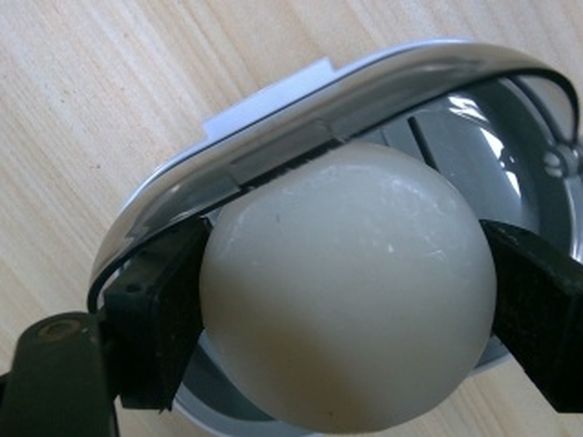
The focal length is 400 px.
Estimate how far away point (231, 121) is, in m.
0.140
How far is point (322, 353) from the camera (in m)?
0.080
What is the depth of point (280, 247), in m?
0.077
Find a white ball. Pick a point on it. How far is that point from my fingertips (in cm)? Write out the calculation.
Where the fingertips would meet: pixel (337, 242), depth: about 11.2 cm
White ball: pixel (348, 277), depth: about 7.7 cm
Forward = object depth - fingertip depth = 7.7 - 11.2 = -3.5 cm
Right of the fingertips: about -0.1 cm
Down from the fingertips: about 0.5 cm
Distance = sqrt(forward^2 + right^2 + down^2) = sqrt((-3.5)^2 + (-0.1)^2 + 0.5^2) = 3.5 cm
